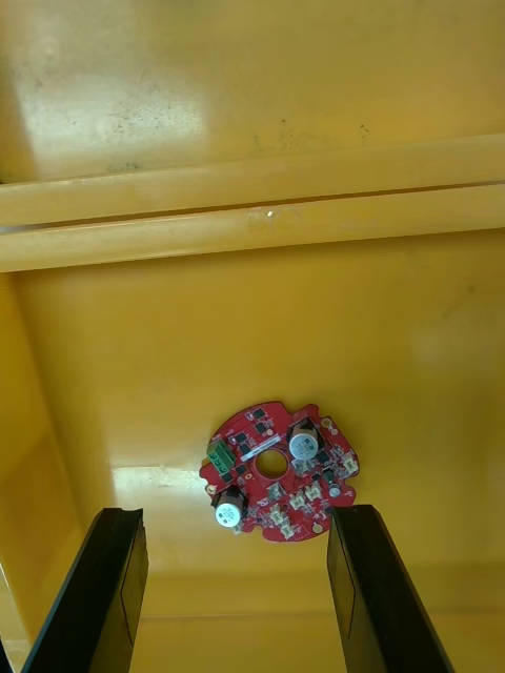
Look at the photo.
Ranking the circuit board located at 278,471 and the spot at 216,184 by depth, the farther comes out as the circuit board located at 278,471.
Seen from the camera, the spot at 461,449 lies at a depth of 24.7 centimetres.
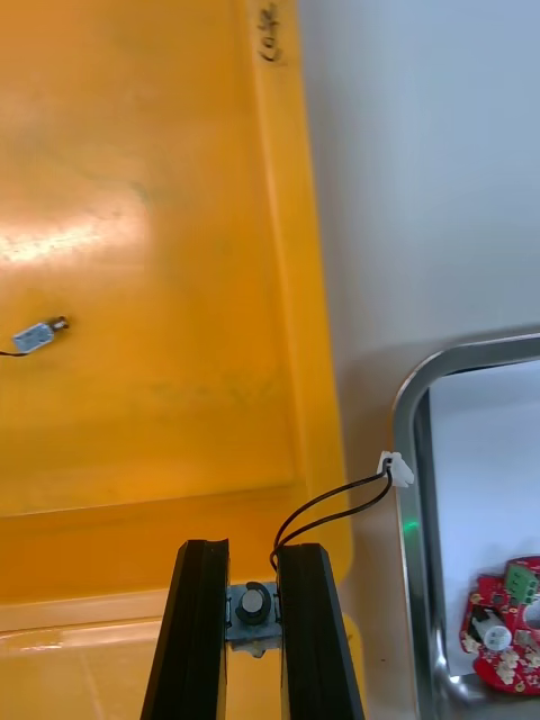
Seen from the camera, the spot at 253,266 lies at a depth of 22.6 centimetres.
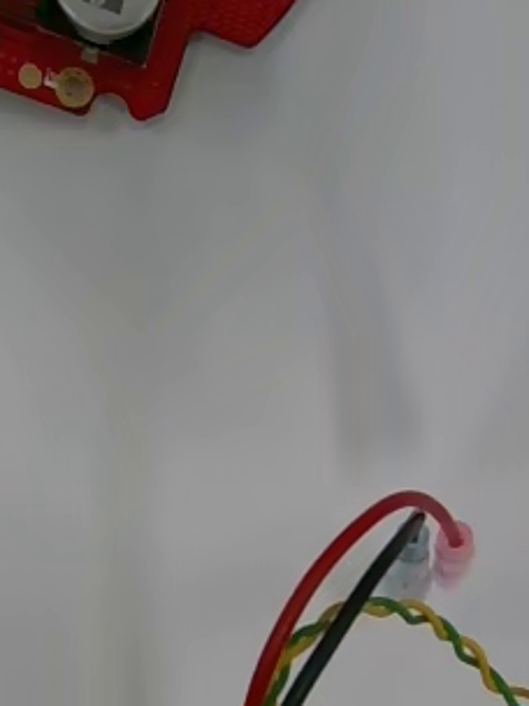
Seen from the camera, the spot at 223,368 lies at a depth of 16.2 centimetres.
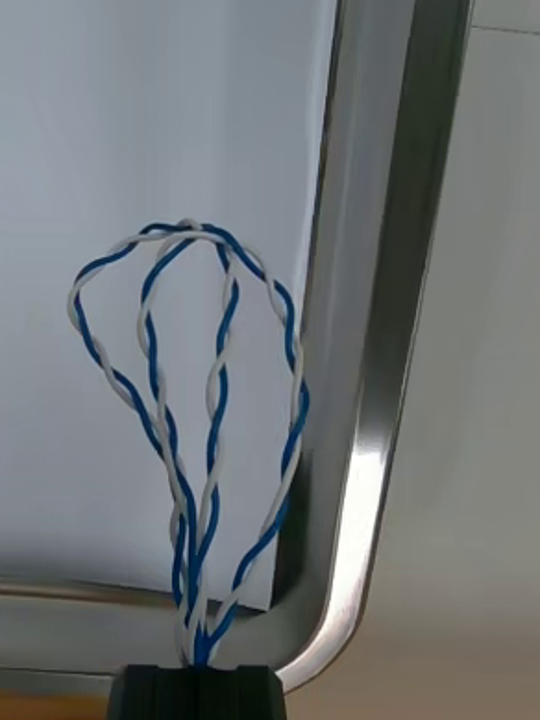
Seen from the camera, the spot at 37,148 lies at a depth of 17.5 centimetres.
